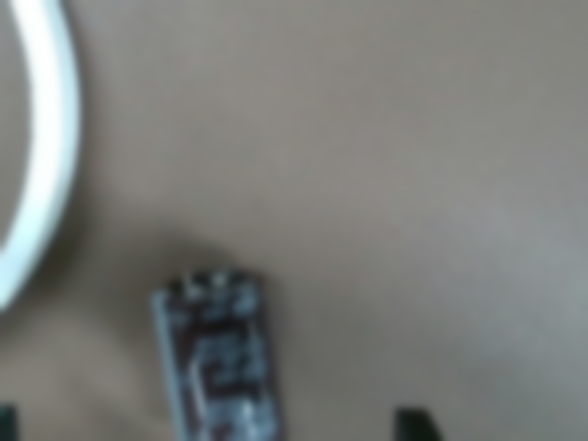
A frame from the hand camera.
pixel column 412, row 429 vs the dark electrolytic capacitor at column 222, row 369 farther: dark electrolytic capacitor at column 222, row 369
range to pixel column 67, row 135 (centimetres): 16.9
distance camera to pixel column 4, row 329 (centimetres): 18.6
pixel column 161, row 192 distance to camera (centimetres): 18.7
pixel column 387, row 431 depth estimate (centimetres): 20.8
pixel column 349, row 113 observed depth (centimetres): 19.2
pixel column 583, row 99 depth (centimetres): 20.1
